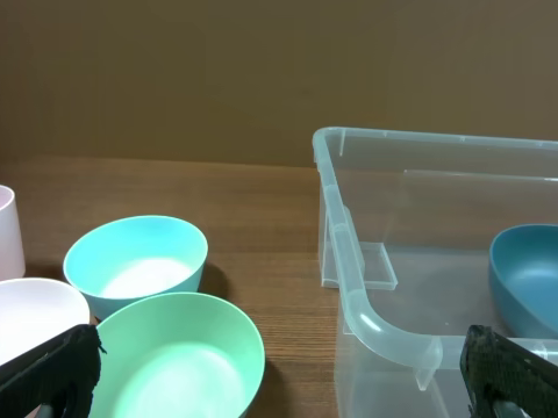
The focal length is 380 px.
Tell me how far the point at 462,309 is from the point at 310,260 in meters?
0.15

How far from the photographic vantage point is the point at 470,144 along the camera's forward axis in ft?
1.22

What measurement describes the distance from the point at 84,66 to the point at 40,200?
8.13 inches

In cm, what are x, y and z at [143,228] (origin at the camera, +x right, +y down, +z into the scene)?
(-13.8, 2.0, 38.7)

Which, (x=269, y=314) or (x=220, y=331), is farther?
(x=269, y=314)

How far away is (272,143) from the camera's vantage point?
602 millimetres

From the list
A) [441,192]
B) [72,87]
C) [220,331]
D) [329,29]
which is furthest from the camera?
[72,87]

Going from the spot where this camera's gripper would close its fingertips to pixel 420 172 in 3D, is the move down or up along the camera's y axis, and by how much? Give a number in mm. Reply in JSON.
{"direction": "up", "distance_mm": 71}

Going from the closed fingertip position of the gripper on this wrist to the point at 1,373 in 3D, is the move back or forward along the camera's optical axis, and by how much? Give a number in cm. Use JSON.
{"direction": "back", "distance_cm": 2.7}

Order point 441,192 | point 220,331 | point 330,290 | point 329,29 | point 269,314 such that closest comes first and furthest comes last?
point 220,331 < point 269,314 < point 330,290 < point 441,192 < point 329,29

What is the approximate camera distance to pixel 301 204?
510 mm

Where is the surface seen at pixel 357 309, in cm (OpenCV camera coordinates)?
(3.3, 4.2, 15.7)

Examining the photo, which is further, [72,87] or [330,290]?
[72,87]

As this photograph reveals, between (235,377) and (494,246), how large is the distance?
249mm

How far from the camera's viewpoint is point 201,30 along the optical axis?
52.3 cm

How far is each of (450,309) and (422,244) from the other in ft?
0.31

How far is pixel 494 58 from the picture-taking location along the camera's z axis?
1.751 feet

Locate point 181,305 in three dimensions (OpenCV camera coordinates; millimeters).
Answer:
(-73, 73, 285)

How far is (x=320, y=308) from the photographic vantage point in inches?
13.48

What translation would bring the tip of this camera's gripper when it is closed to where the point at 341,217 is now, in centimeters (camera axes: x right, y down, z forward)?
(3.7, -2.9, 12.7)

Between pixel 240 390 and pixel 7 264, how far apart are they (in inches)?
9.32

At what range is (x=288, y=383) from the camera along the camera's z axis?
0.27 meters

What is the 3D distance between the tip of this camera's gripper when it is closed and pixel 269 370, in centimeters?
20.7

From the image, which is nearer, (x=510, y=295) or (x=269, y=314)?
(x=510, y=295)

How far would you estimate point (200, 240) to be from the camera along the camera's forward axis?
356 millimetres

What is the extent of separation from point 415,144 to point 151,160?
418mm

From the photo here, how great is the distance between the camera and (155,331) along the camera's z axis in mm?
283
